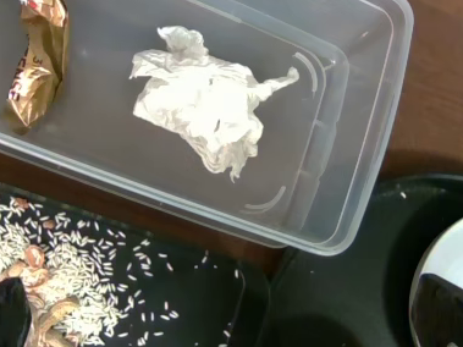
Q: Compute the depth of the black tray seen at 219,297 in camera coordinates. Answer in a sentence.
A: The depth of the black tray seen at 219,297 is 12.9 inches.
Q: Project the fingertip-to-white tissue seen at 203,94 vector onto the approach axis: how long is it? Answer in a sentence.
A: The forward offset of the white tissue seen at 203,94 from the gripper's fingertips along the gripper's axis is 8.5 inches.
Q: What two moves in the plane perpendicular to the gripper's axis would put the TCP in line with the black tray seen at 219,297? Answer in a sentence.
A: The in-plane displacement from the gripper axis to the black tray seen at 219,297 amounts to 0.2 inches left and 6.9 inches down.
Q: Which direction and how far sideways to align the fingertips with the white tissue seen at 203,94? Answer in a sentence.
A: The off-center distance of the white tissue seen at 203,94 from the gripper centerline is 0.6 inches left.
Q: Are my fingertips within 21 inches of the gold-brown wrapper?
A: Yes
